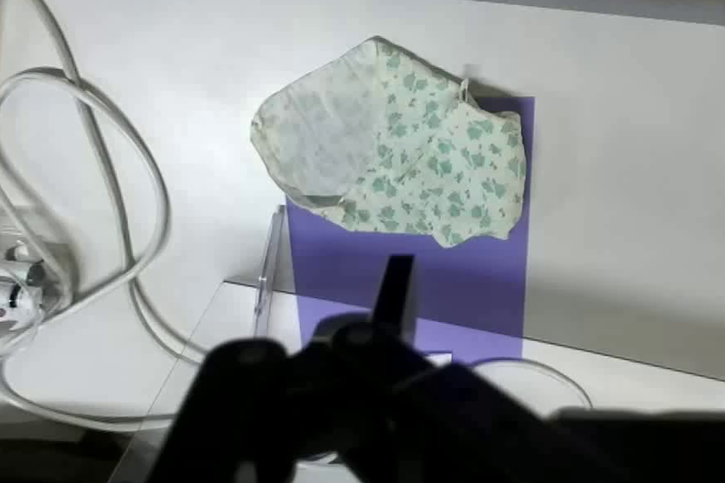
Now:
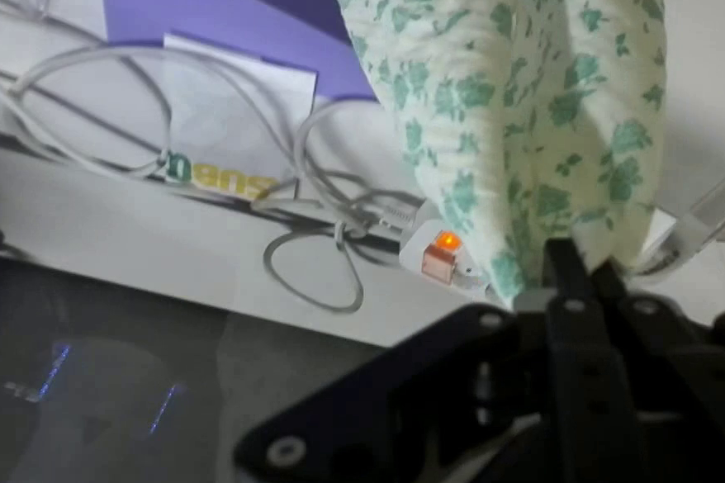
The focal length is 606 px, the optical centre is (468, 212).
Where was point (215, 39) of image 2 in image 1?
hidden
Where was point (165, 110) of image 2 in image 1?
hidden
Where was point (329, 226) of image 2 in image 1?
hidden
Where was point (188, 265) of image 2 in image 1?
out of view
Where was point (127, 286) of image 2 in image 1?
out of view
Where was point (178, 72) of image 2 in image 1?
hidden
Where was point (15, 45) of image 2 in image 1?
hidden
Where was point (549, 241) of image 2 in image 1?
moved
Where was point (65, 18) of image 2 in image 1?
hidden
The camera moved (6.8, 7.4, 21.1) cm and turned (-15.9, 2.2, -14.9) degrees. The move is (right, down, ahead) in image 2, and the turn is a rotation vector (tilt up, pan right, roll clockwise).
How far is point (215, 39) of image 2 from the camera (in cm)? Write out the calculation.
In image 1: hidden, so can't triangulate
Depth by eye ≈ 50.9 cm
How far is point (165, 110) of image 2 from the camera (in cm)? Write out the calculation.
In image 1: hidden, so can't triangulate
Depth by eye ≈ 55.2 cm
